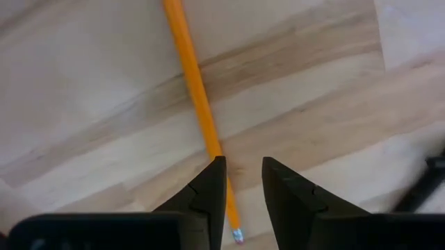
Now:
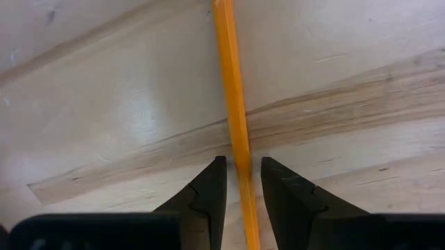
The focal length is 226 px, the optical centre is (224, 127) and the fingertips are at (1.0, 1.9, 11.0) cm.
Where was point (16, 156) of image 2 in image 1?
out of view
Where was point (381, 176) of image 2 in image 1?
[301, 117]
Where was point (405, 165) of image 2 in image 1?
[318, 104]
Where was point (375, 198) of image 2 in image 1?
[301, 136]
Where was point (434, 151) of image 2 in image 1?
[337, 89]
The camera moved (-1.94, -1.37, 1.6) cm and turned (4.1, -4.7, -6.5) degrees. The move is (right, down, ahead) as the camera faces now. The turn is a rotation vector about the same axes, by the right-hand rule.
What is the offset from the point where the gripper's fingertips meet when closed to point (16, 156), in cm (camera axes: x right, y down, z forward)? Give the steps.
Match in image 1: out of view, so can't triangulate
Depth ≈ 12.6 cm
Right of the camera ≈ -11.8 cm
Down from the camera ≈ 1.7 cm
From the fingertips = (right, down, depth) − fingertips = (-11.8, 1.7, 12.6) − (1.0, 1.9, 11.0) = (-12.8, -0.2, 1.6) cm
Between the fingers? no
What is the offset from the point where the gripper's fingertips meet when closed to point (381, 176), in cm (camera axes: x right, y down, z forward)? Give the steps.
Match in image 1: (301, 117)
Lens distortion: small
Without the rotation = (301, 117) rotated by (-4.1, 4.7, 6.5) degrees = (322, 143)
Shift in x = 322 − 381 = -59 px
Pixels from centre = 322 − 224 = 98 px
Depth = (focal length × move right − pixels from centre × move ahead) ÷ shift = (226 × (-1.94) − 98 × 1.6) ÷ (-59) = (-438.44 − 156.8) ÷ (-59) = -595.24 ÷ (-59) = 10.1 cm
Right of the camera = (x − centre x) × depth ÷ focal length = (381 − 224) × 10.1 ÷ 226 = 7.0 cm
Down from the camera = (y − centre y) × depth ÷ focal length = (176 − 127) × 10.1 ÷ 226 = 2.2 cm
From the fingertips = (right, down, depth) − fingertips = (7.0, 2.2, 10.1) − (1.0, 1.9, 11.0) = (6.0, 0.3, -0.9) cm
Between the fingers? no
